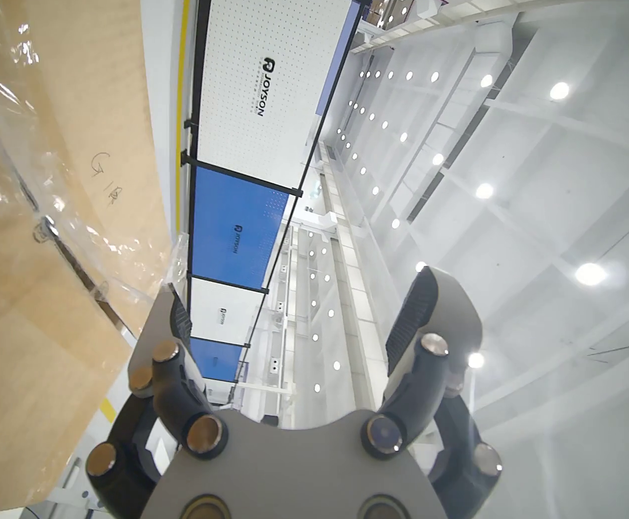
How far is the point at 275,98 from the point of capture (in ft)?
6.48

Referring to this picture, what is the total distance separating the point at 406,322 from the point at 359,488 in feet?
0.19

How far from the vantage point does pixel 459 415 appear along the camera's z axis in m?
0.07

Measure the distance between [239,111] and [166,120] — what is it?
588 millimetres

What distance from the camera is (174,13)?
1.41m

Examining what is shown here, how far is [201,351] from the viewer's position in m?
4.05

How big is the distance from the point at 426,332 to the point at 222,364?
492.4cm

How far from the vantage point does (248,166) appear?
2326mm

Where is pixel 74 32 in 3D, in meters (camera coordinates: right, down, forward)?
(-0.108, -0.103, 0.092)

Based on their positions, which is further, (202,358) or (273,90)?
(202,358)

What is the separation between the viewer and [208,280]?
10.522ft

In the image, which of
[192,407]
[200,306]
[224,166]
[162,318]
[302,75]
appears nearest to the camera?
[192,407]

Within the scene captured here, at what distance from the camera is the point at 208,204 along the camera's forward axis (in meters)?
2.56

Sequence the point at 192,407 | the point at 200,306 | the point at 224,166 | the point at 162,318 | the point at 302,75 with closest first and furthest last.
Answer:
the point at 192,407 < the point at 162,318 < the point at 302,75 < the point at 224,166 < the point at 200,306

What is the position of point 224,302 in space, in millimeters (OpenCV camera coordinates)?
(-1306, 666, 3453)

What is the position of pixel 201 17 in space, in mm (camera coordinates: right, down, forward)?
(-821, -1758, 1627)

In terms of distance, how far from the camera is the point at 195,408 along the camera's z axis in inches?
2.58

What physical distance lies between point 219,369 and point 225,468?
509.9cm

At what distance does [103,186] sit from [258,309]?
11.738ft

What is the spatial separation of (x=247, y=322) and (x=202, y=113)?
2813mm

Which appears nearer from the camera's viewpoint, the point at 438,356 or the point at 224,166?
the point at 438,356

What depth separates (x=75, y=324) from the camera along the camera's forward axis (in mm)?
145

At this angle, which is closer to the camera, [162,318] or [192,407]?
[192,407]
